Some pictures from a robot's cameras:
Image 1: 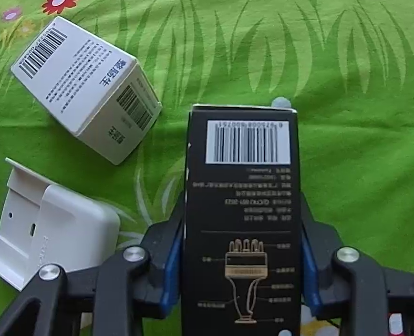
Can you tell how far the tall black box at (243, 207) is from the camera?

3.5 inches.

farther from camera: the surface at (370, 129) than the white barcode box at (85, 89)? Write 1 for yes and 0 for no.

1

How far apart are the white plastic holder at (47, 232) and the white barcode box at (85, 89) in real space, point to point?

2.5 inches.

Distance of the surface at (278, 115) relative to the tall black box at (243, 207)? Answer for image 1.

1.3 inches.

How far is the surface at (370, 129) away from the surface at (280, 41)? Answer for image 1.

2.7 inches.

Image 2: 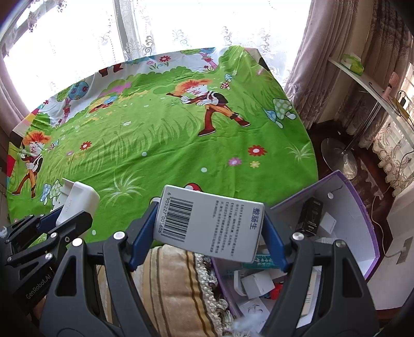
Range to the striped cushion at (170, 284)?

5.0 inches.

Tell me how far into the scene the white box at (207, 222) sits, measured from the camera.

3.6 inches.

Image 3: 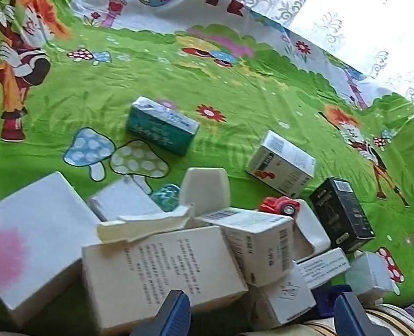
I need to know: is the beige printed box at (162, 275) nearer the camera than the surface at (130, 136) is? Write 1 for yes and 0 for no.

1

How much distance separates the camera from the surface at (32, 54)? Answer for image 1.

4.7 inches.

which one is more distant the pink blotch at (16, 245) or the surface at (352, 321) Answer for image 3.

The pink blotch at (16, 245).

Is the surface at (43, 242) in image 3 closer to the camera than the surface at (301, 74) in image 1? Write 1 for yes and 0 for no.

0

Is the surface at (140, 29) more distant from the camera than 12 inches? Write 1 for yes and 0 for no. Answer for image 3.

1

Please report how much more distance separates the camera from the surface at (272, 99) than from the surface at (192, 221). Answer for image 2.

9.5 inches.

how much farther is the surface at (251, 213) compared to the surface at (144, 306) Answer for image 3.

3.1 inches.

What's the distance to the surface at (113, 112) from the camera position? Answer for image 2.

14.9 inches.

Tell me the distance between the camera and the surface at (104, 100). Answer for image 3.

12.8 inches.

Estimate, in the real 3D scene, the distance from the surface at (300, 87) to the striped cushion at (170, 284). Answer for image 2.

39.7 inches.

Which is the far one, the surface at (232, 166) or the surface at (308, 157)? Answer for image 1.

The surface at (308, 157).

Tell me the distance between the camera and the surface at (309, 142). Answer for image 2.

11.5 inches.

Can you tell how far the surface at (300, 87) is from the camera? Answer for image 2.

29.3 inches.

